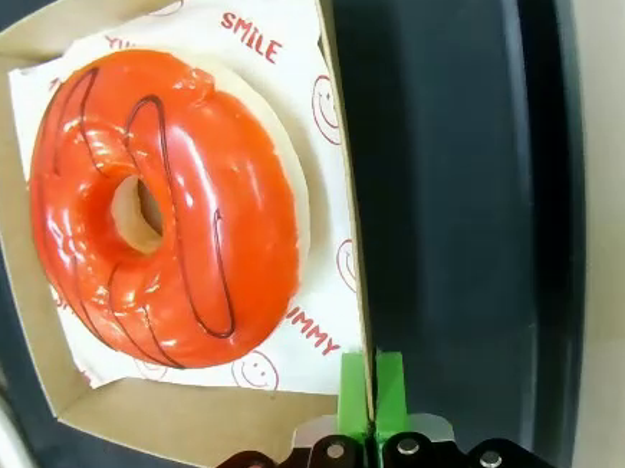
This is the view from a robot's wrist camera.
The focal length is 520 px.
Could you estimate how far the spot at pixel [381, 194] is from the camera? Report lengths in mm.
164 mm from the camera.
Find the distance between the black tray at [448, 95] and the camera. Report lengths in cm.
About 15.0 cm from the camera.
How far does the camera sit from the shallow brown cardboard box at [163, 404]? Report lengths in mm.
Somewhere near 188 mm.
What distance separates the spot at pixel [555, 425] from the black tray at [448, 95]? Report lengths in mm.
Best guess: 120 mm.
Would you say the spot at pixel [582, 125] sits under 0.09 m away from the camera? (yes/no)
no
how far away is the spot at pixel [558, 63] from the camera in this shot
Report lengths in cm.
13.6 cm, roughly.
